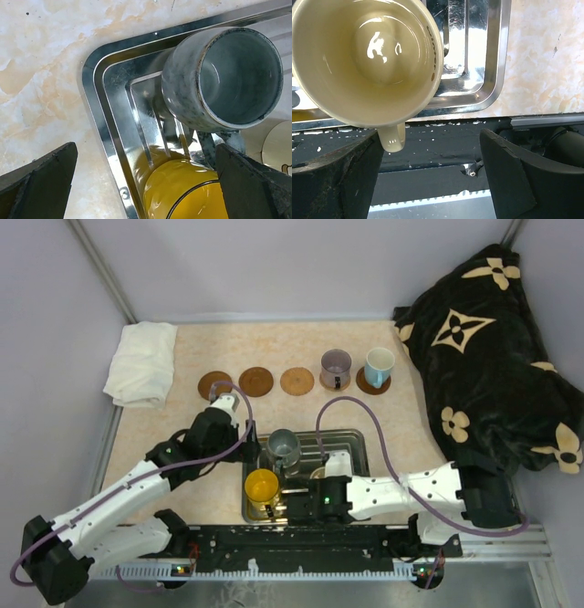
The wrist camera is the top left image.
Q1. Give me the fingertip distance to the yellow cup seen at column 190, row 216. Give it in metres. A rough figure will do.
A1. 0.16 metres.

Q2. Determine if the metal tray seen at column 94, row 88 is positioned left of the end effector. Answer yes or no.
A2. Yes.

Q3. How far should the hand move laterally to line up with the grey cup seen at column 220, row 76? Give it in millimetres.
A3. 81 millimetres right.

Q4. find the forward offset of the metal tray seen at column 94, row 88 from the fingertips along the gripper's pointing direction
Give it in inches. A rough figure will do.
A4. 4 inches.

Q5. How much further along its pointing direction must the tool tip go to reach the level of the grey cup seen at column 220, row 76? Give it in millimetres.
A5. 122 millimetres.

